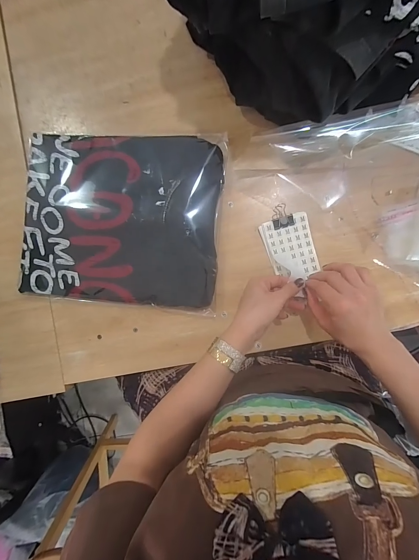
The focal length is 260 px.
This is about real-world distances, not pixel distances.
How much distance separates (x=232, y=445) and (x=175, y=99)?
51.5 cm

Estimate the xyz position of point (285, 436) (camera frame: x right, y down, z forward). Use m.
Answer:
(0.069, 0.143, 0.241)

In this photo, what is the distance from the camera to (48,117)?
477mm

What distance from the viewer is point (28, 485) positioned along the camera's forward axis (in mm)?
1087

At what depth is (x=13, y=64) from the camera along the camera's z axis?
0.482 meters

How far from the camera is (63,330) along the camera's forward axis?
1.542ft

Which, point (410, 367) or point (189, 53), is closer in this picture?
point (410, 367)

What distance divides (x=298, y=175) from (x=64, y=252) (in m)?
0.413

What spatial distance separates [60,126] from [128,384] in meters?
0.480

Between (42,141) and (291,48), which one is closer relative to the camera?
(291,48)

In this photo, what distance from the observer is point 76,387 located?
1262 mm

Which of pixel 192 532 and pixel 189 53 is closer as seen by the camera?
pixel 192 532

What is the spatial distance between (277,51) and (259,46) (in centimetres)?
2.9

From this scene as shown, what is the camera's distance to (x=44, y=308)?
46.8 centimetres

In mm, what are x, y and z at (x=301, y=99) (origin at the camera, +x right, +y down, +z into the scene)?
(120, -233, 341)

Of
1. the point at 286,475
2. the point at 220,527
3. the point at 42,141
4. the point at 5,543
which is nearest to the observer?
the point at 220,527

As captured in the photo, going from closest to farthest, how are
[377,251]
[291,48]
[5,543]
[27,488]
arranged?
[291,48] < [377,251] < [5,543] < [27,488]

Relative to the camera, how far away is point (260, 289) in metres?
0.380

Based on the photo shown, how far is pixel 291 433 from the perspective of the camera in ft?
0.801

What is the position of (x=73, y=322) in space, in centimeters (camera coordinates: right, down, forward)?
(-24.1, 7.6, 46.8)

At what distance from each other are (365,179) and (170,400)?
1.441ft

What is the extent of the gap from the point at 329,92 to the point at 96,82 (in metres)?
0.391

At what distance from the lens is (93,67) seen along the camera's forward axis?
1.516 feet
